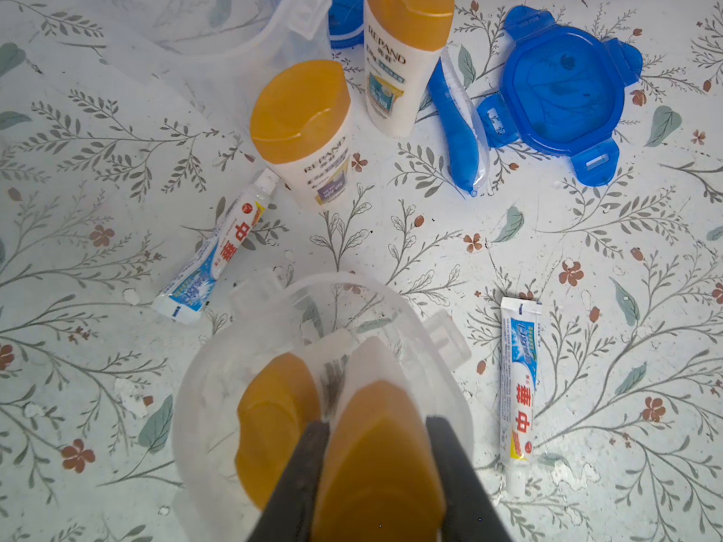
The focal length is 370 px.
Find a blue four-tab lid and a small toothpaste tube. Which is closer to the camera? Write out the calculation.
Blue four-tab lid: at (558, 100), depth ≈ 25.0 cm
Small toothpaste tube: at (181, 299), depth ≈ 22.4 cm
Depths: 22.4 < 25.0
Closer to the camera: small toothpaste tube
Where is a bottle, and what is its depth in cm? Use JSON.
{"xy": [408, 9], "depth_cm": 14.4}
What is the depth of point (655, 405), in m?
0.235
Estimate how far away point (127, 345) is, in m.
0.233
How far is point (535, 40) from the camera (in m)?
0.253
